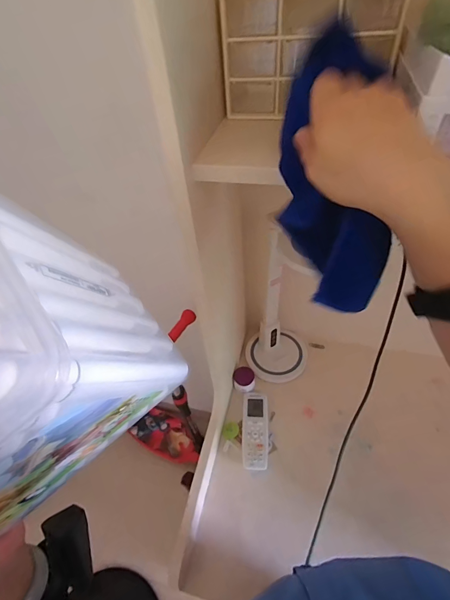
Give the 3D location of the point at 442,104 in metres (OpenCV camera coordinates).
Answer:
(0.164, -0.148, 0.248)

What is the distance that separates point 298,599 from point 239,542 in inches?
13.84

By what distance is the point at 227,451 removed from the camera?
648 mm

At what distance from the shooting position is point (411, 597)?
0.233 metres

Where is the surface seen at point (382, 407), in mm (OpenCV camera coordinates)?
(334, 228, 694)

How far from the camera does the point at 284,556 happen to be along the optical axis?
532 millimetres

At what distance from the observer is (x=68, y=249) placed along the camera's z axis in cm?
19.1

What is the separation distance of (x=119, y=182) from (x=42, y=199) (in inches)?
6.59

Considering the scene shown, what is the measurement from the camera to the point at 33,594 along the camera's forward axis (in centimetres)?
23.8

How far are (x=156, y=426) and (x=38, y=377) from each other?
1.391 metres

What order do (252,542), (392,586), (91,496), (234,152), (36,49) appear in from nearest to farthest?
(392,586) → (234,152) → (252,542) → (36,49) → (91,496)

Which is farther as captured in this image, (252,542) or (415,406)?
(415,406)

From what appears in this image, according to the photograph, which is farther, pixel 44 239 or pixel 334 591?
pixel 334 591

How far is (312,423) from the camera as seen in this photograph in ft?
2.229

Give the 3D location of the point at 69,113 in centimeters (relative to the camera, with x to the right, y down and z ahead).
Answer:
(-32.3, -38.6, 68.1)

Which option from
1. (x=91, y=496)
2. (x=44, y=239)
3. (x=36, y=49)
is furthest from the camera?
(x=91, y=496)

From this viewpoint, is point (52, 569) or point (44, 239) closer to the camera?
point (44, 239)

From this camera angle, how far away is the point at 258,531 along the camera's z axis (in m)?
0.557

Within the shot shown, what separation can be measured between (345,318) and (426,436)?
288 millimetres

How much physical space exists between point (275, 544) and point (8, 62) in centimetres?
97.6

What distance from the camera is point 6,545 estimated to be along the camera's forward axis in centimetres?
22.5

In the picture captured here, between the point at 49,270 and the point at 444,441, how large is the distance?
758 millimetres

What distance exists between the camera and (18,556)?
0.237m
